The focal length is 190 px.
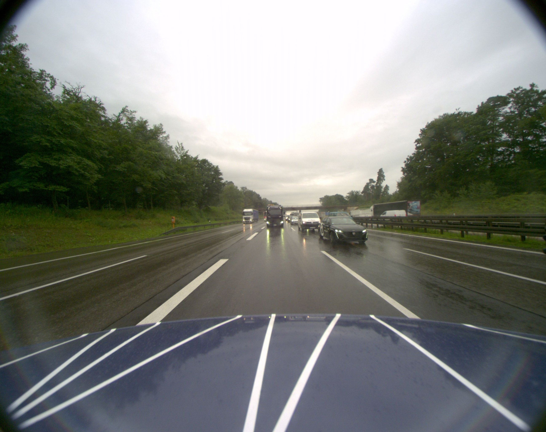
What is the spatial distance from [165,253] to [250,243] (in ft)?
15.2

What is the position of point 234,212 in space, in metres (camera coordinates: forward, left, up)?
(71.47, 14.59, 2.19)

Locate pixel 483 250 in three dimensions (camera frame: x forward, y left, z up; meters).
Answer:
(7.78, -8.49, -1.33)

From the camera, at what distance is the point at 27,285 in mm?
5288

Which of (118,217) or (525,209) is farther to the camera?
(118,217)

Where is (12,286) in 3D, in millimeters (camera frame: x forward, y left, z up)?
(5333, 7263, -1894)

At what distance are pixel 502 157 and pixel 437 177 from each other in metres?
11.1

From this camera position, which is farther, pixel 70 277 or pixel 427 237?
pixel 427 237

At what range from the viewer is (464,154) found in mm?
43228

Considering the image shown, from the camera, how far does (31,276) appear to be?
6250 mm

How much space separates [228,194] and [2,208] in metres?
65.7

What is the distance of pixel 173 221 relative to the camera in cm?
2495

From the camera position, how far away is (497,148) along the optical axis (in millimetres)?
42792

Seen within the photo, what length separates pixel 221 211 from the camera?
59678mm

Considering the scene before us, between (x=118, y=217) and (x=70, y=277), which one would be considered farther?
(x=118, y=217)

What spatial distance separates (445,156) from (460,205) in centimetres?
2190

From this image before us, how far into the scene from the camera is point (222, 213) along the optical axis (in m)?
60.0

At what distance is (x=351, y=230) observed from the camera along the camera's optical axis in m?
9.75

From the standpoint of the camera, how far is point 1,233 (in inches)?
421

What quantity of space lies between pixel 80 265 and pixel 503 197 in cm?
5289

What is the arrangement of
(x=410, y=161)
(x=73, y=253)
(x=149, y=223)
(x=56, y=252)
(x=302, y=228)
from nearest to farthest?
1. (x=56, y=252)
2. (x=73, y=253)
3. (x=302, y=228)
4. (x=149, y=223)
5. (x=410, y=161)

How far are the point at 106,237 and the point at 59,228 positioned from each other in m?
2.65

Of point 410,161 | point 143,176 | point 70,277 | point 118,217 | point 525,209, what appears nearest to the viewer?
point 525,209
